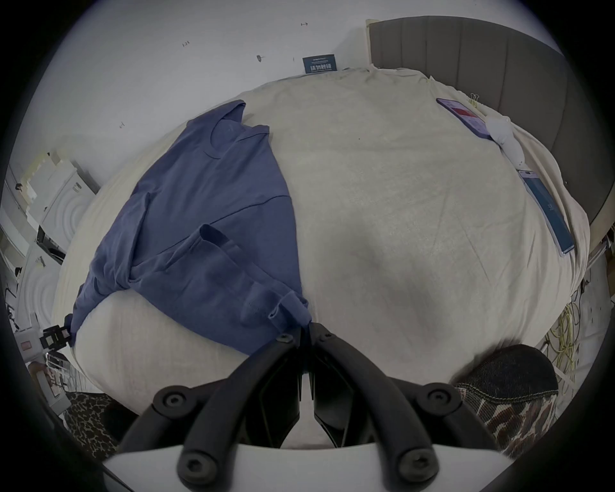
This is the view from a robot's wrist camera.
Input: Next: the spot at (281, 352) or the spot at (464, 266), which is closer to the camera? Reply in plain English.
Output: Of the spot at (281, 352) and the spot at (464, 266), the one in front from the camera's view is the spot at (281, 352).
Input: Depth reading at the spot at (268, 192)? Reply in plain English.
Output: Relative to the camera, the spot at (268, 192) sits at a depth of 180 millimeters.
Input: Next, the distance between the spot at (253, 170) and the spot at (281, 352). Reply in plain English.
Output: The real-world distance between the spot at (253, 170) and the spot at (281, 352) is approximately 202 millimeters.
